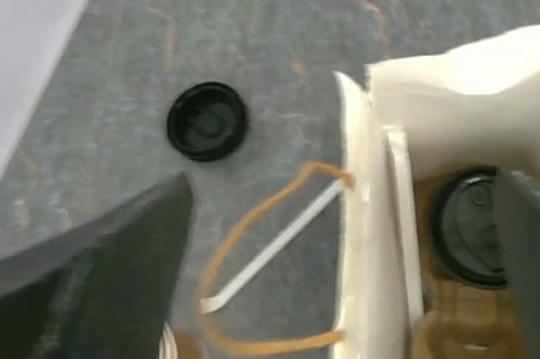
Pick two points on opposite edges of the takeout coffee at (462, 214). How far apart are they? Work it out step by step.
Actual span ≈ 7.4 cm
Edges: (459, 176), (469, 282)
Span in the image = √((469 - 459)² + (282 - 176)²) = 106 px
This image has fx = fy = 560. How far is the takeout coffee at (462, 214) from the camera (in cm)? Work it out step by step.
Distance from the camera = focal length × actual span / span in the image = 560 × 7.4 / 106 = 39.1 cm
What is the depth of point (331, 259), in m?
0.545
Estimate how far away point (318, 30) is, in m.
0.664
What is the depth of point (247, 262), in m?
0.561
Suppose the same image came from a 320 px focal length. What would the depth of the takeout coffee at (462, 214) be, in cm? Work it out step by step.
Distance from the camera = focal length × actual span / span in the image = 320 × 7.4 / 106 = 22.3 cm
